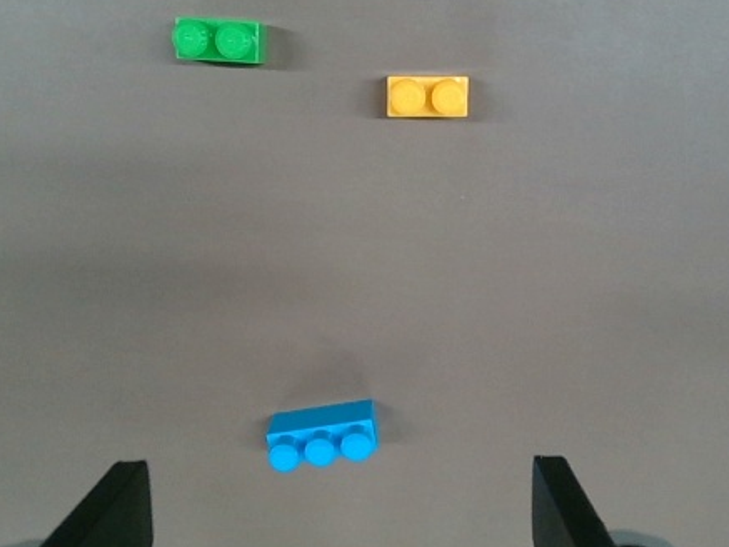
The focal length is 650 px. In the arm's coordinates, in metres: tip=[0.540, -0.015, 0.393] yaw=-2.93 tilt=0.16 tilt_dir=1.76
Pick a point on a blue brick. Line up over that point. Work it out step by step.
Blue brick: at (326, 434)
Going straight down, the gripper lands at: (374, 183)
Error right in the picture ≈ -0.046 m
Error up in the picture ≈ -0.215 m
Picture right, in the arm's axes = (cos(yaw), sin(yaw)) = (cos(-2.93), sin(-2.93)) = (-0.978, -0.210)
Picture up, in the arm's axes = (-sin(yaw), cos(yaw)) = (0.210, -0.978)
Move = error right × picture right + error up × picture up = -0.046 × (-0.978, -0.210) + (-0.215) × (0.210, -0.978) = (0.000, 0.220) m
Target = tip + move = (0.540, -0.015) + (0.000, 0.220) = (0.540, 0.205) m
Distance to move = √(0.000² + 0.220²) = 0.220 m
Lined up before moving (within 0.02 m)? 0.220 ≥ 0.02, so no
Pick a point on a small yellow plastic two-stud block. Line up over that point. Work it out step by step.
Small yellow plastic two-stud block: at (416, 97)
Going straight down, the gripper lands at: (374, 183)
Error right in the picture ≈ 0.034 m
Error up in the picture ≈ 0.074 m
Picture right, in the arm's axes = (cos(yaw), sin(yaw)) = (cos(-2.93), sin(-2.93)) = (-0.978, -0.210)
Picture up, in the arm's axes = (-sin(yaw), cos(yaw)) = (0.210, -0.978)
Move = error right × picture right + error up × picture up = 0.034 × (-0.978, -0.210) + 0.074 × (0.210, -0.978) = (-0.018, -0.080) m
Target = tip + move = (0.540, -0.015) + (-0.018, -0.080) = (0.522, -0.095) m
Distance to move = √((-0.018)² + (-0.080)²) = 0.082 m
Lined up before moving (within 0.02 m)? 0.082 ≥ 0.02, so no
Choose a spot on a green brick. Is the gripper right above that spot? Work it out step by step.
Green brick: at (201, 39)
Going straight down, the gripper lands at: (374, 183)
Error right in the picture ≈ -0.127 m
Error up in the picture ≈ 0.120 m
Picture right, in the arm's axes = (cos(yaw), sin(yaw)) = (cos(-2.93), sin(-2.93)) = (-0.978, -0.210)
Picture up, in the arm's axes = (-sin(yaw), cos(yaw)) = (0.210, -0.978)
Move = error right × picture right + error up × picture up = -0.127 × (-0.978, -0.210) + 0.120 × (0.210, -0.978) = (0.149, -0.091) m
Target = tip + move = (0.540, -0.015) + (0.149, -0.091) = (0.689, -0.106) m
Distance to move = √(0.149² + (-0.091)²) = 0.175 m
Lined up (within 0.02 m)? 0.175 ≥ 0.02, so no
